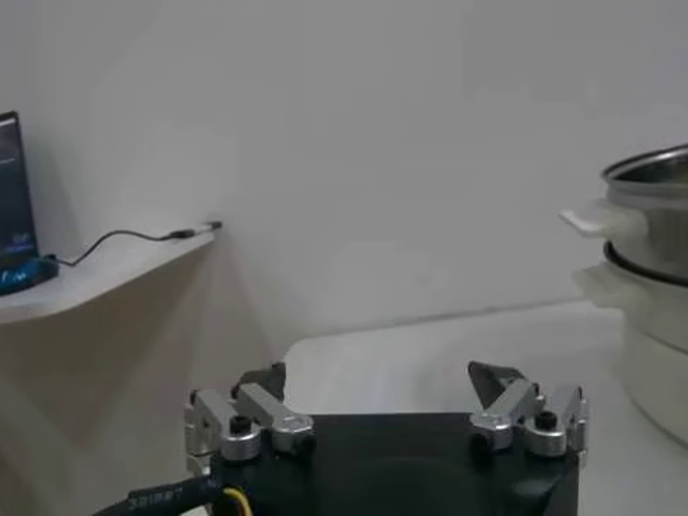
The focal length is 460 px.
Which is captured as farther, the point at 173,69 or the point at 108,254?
the point at 173,69

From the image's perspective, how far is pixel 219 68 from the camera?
0.709m

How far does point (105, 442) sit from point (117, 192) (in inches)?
19.99

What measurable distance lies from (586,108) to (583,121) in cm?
1.7

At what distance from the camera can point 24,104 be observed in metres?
0.788

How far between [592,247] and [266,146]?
0.514 meters

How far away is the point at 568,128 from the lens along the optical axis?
0.635 m

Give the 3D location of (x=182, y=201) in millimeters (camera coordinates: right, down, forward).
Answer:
(-268, -94, 773)

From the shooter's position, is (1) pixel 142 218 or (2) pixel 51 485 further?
(2) pixel 51 485

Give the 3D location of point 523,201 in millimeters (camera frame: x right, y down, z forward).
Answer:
(264, -83, 671)

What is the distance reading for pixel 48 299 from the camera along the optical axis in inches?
18.86

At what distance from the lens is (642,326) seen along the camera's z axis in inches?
14.59

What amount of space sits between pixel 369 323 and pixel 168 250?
1.085ft

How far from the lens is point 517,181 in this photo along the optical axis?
665 millimetres

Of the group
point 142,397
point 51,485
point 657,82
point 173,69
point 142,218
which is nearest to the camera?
point 657,82

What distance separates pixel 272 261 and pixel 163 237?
0.567ft

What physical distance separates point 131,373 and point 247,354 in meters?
0.244

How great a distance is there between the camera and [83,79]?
756 mm

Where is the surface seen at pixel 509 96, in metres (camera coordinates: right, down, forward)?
(0.232, -0.227, 0.640)

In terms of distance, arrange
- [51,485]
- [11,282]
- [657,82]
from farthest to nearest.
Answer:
1. [51,485]
2. [657,82]
3. [11,282]

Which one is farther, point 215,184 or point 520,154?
point 215,184

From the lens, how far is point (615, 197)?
371 mm

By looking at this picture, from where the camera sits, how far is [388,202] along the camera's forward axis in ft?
2.325
